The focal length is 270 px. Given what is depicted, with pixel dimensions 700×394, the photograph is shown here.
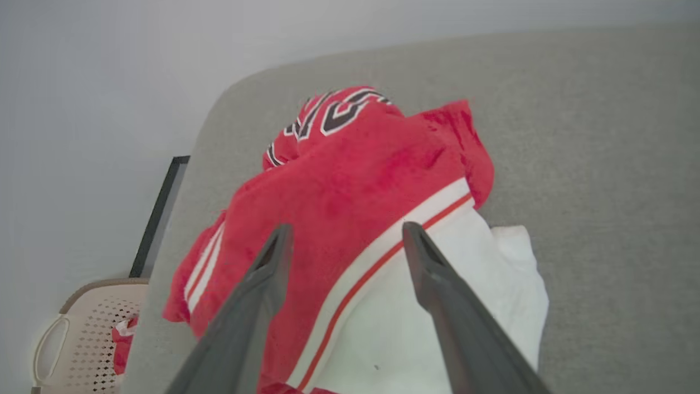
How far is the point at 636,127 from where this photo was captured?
25.4 cm

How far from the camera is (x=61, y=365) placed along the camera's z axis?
0.480m

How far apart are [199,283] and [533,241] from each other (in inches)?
10.07

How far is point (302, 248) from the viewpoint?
0.582ft

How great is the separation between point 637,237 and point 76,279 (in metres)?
0.853

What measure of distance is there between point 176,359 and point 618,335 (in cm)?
32.8

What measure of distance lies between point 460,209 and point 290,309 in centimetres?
12.7

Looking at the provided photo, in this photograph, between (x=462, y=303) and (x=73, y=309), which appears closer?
(x=462, y=303)

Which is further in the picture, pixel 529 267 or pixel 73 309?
pixel 73 309

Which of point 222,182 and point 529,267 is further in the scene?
point 222,182

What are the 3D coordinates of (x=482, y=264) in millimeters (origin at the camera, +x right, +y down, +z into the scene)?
(85, 43, 175)

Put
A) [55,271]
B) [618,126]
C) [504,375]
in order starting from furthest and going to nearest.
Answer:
1. [55,271]
2. [618,126]
3. [504,375]

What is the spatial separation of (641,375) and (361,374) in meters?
0.174

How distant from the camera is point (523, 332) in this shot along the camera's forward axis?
0.531 ft

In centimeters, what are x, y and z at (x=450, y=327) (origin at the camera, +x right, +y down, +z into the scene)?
(2.4, 3.2, 6.7)

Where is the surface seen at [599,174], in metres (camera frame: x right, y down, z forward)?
(0.221, -0.020, 0.234)

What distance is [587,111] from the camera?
0.904ft

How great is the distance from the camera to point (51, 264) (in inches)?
18.86

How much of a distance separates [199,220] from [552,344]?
1.096 feet

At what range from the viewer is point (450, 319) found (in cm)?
6.8

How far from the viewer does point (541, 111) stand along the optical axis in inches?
11.24

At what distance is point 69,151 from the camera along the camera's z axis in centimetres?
49.3

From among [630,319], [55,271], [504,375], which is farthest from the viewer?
[55,271]
